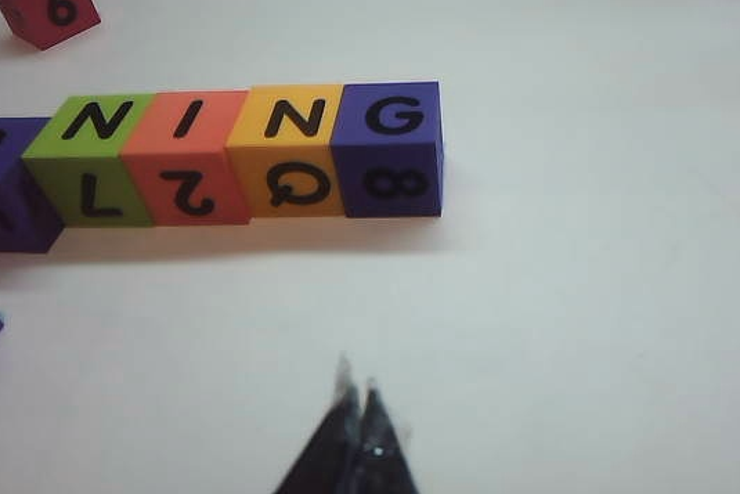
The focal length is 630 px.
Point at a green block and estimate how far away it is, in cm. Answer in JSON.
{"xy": [74, 162], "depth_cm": 31.6}
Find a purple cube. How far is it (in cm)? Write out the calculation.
Location: (13, 217)
Edges: (15, 118), (15, 251)
Apparent size = 251 − 118 = 133 px
True size ≈ 7.1 cm
Distance = focal length × true size / apparent size = 630 × 7.1 / 133 = 33.6 cm
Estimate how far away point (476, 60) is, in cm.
45.2
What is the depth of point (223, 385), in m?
0.272
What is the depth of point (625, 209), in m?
0.332
